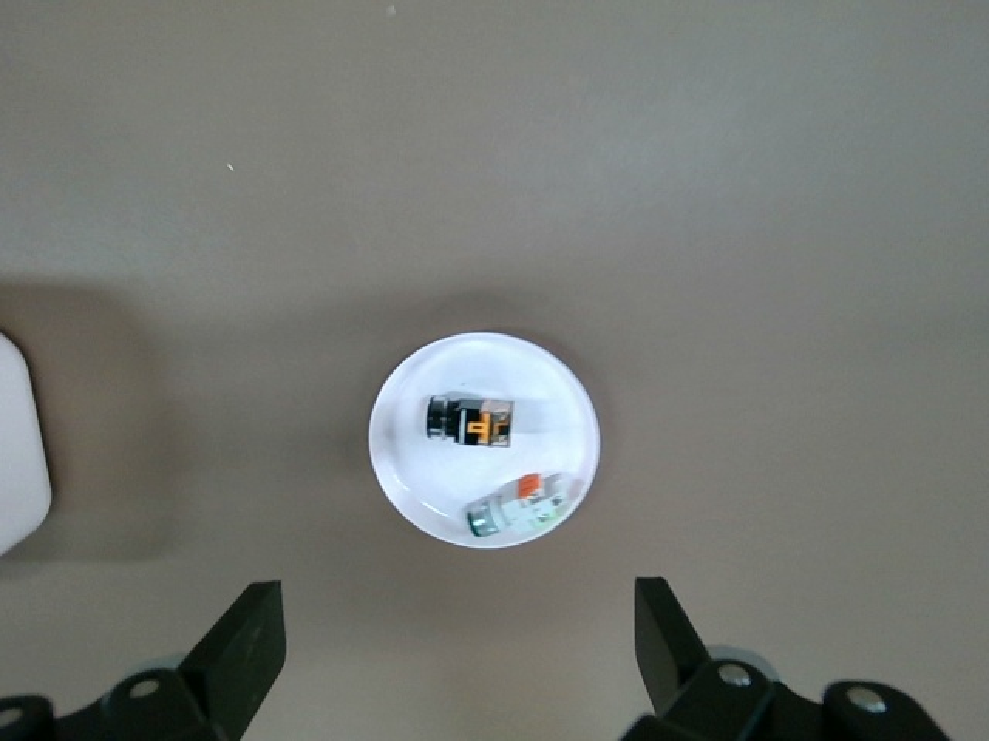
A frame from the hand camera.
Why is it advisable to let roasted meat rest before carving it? Resting allows the meat to retain more of its juices when it is carved.
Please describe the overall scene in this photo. A round white dish holding two small components, one mostly black and the other pale with an orange part, rests on a plain greyish-brown surface. Two dark gripper fingers extend into view from the bottom corners. Part of a white object with rounded corners is visible at the left edge.
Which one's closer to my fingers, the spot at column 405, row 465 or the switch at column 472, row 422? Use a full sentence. Of the spot at column 405, row 465 and the switch at column 472, row 422, the one closer to the gripper's fingertips is the switch.
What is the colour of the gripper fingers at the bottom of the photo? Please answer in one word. Black
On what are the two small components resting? On a round white dish
